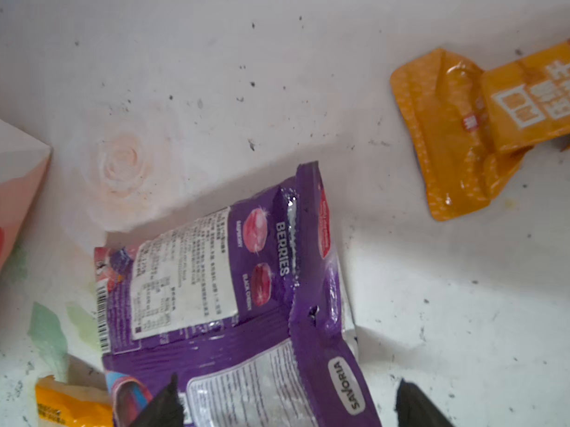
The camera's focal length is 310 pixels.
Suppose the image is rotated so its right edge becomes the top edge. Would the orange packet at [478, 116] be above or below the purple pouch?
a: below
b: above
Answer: b
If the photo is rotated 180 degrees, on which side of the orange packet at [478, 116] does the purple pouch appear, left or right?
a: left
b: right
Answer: b
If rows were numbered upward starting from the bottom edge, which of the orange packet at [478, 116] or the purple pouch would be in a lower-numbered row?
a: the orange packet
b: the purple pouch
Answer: b
